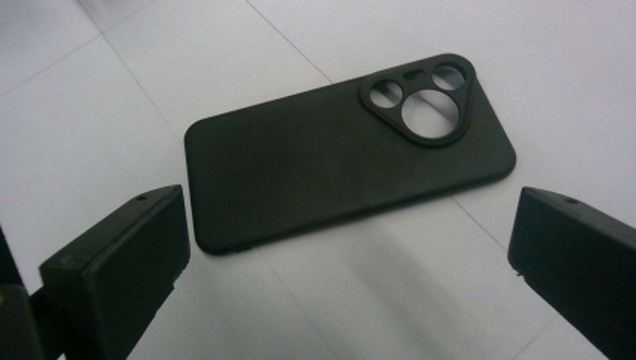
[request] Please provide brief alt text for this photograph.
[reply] Black phone case between gripper fingers
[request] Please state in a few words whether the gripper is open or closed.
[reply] The gripper is open.
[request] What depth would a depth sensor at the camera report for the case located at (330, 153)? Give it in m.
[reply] roughly 0.168 metres
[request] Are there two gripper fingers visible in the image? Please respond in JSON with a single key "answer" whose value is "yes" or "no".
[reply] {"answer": "yes"}
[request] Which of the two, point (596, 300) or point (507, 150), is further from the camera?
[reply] point (507, 150)
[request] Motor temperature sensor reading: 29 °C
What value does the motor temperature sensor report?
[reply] The motor temperature sensor reports 29 °C.
